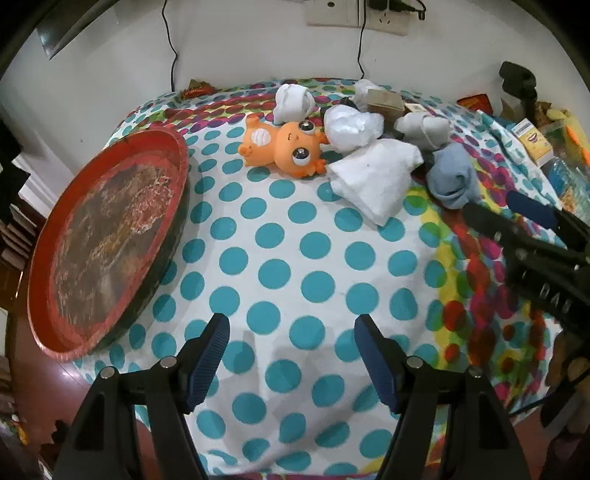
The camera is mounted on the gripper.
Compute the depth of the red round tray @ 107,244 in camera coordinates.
Approximately 20.3cm
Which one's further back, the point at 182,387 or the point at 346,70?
The point at 346,70
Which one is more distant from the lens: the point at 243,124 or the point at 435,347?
The point at 243,124
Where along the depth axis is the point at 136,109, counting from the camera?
Approximately 32.5cm
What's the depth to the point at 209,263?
Approximately 17.9cm
